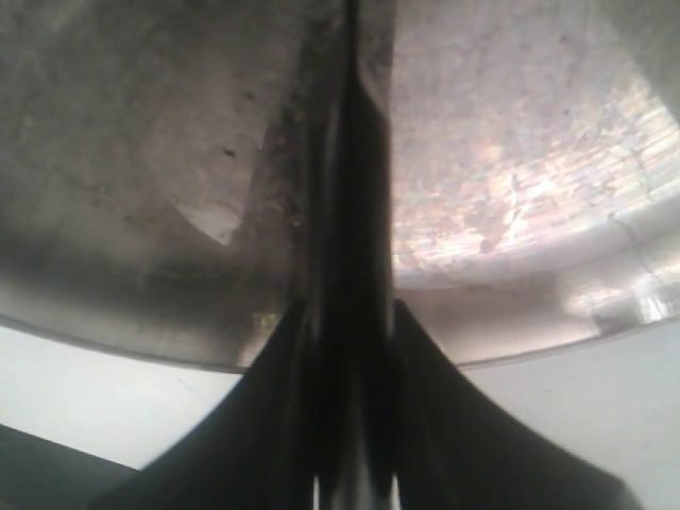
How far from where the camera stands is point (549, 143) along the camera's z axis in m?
0.11

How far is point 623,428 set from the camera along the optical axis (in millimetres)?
210

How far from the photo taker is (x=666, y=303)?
152 millimetres

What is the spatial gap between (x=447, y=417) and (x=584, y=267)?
0.09 meters

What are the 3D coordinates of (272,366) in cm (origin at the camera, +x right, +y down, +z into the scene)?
(-1.2, 2.3, 9.1)

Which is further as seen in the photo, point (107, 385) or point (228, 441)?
point (107, 385)

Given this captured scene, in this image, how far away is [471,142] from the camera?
113 mm

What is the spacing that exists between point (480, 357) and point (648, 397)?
8.0cm

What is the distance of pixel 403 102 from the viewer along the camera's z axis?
0.346ft

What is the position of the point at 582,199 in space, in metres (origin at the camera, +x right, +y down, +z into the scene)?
(0.058, -0.008, 0.125)

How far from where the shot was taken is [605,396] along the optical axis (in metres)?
0.19

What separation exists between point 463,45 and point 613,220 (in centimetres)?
6.3

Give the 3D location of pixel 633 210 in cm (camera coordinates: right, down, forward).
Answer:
(7.1, -0.5, 12.8)

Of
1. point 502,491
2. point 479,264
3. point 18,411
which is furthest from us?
point 18,411

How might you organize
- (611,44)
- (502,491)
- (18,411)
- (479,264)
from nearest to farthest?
(502,491) → (611,44) → (479,264) → (18,411)

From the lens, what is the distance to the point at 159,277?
0.14m

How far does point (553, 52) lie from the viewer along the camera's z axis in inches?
3.91

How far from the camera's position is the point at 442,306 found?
0.15 meters

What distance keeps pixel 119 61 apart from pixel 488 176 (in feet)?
0.26

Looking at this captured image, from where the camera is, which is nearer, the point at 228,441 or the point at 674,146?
the point at 228,441

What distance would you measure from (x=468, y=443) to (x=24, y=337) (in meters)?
0.14

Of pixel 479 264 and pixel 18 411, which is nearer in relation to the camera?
pixel 479 264

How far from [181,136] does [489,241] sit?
0.08 meters
